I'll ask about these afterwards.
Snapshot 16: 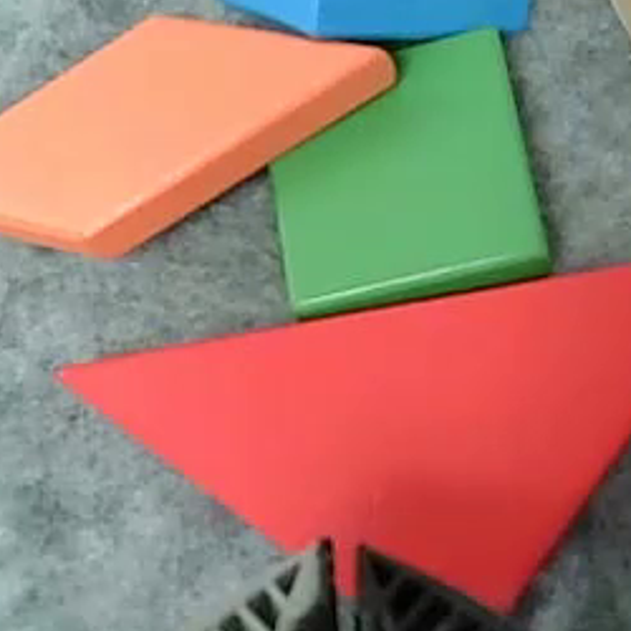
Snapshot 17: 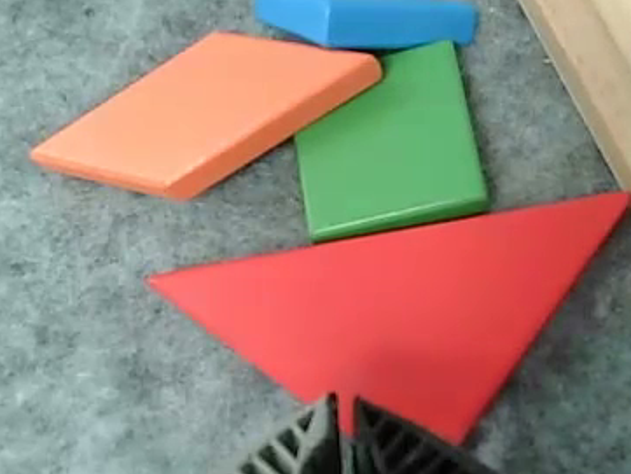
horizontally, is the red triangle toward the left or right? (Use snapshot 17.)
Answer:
right
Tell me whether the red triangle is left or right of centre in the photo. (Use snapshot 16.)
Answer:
right
